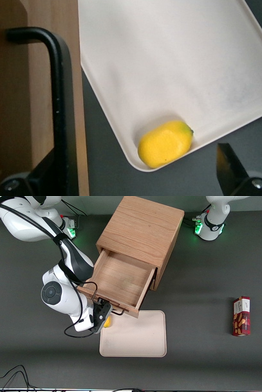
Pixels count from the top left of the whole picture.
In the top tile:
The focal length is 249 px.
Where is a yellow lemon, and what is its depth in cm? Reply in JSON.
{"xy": [165, 144], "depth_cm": 33.5}
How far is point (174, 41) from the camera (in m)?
0.388
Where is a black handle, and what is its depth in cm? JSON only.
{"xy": [61, 120], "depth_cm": 12.5}
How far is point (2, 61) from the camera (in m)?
0.137
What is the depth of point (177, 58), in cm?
38.6
